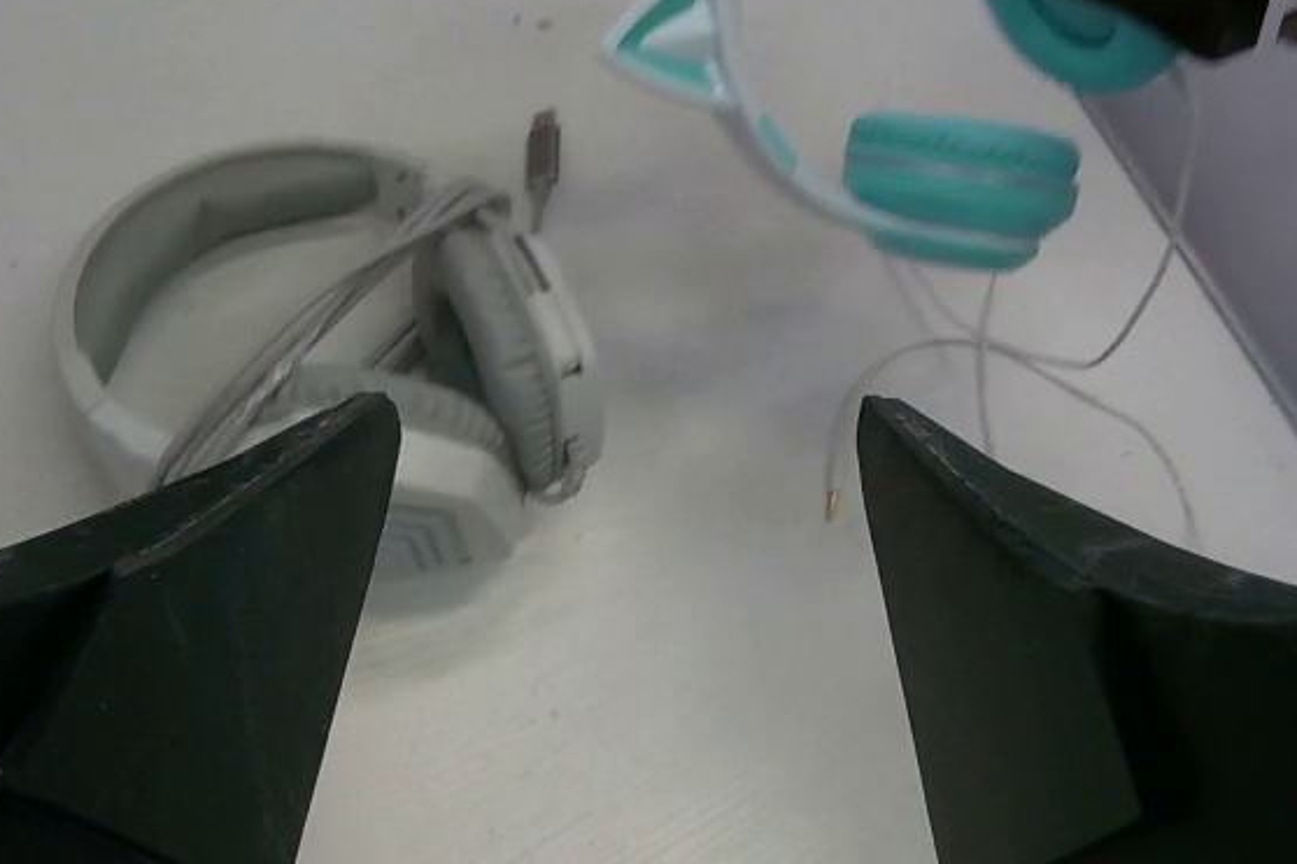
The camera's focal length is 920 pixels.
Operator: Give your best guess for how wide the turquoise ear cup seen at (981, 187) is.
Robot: 5 cm
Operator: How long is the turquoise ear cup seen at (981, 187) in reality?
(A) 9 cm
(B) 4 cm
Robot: A
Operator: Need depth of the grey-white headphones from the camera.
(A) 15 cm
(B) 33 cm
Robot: B
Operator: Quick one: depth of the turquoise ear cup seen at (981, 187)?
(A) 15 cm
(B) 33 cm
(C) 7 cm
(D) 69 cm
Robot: B
